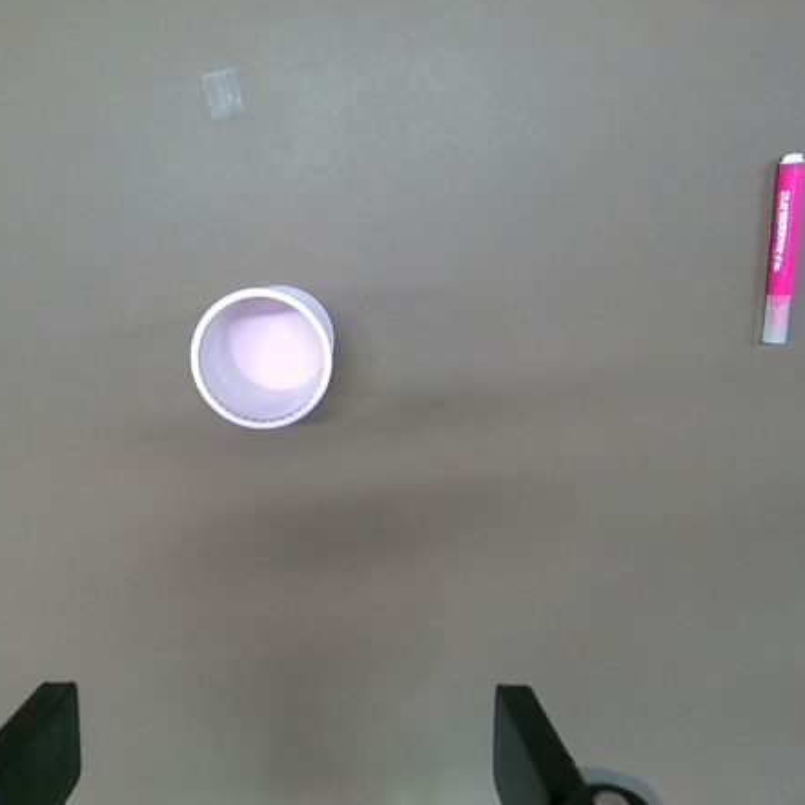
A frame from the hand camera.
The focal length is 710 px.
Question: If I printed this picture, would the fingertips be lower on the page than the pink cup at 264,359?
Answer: yes

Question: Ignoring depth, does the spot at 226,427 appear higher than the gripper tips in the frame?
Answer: yes

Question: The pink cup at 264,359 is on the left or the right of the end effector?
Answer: left

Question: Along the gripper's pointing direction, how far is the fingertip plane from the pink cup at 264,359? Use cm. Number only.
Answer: 38.4

